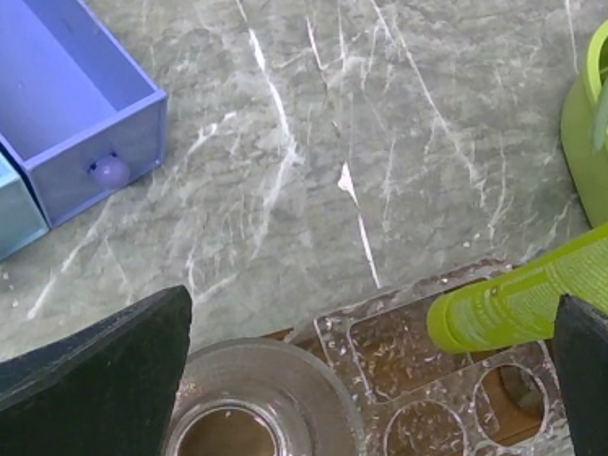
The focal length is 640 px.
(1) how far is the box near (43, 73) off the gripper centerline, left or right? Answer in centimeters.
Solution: left by 20.4 centimeters
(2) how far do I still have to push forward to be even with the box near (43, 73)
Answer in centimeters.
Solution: 22.3 centimeters
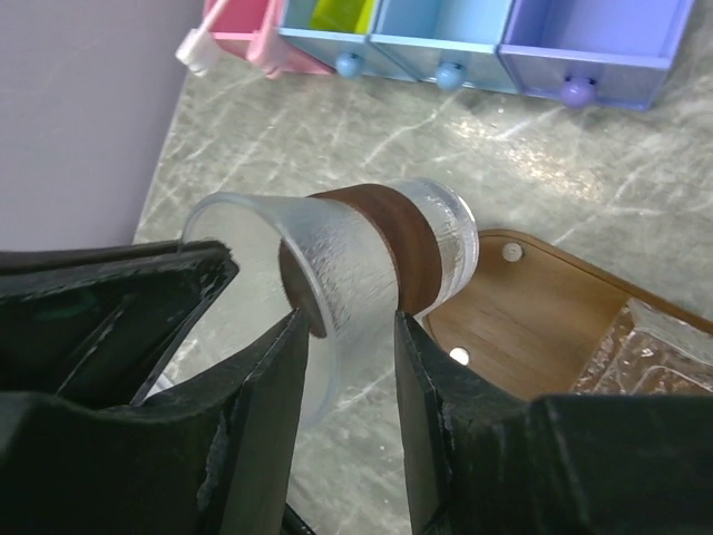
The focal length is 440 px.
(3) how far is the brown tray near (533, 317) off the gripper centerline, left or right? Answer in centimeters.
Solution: right by 10.7 centimeters
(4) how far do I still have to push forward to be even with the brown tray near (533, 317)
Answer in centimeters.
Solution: 6.5 centimeters
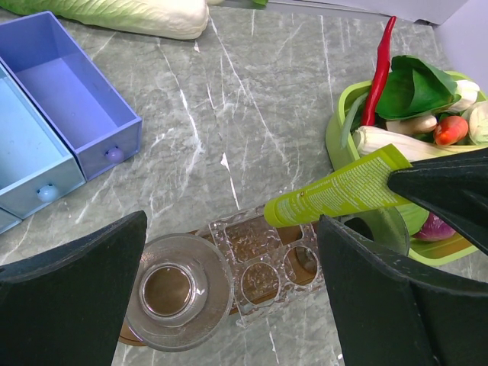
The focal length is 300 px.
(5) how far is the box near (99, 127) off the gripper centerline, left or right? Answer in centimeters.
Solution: left by 17.6 centimeters
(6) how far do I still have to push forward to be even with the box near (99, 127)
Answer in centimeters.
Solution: 20.8 centimeters
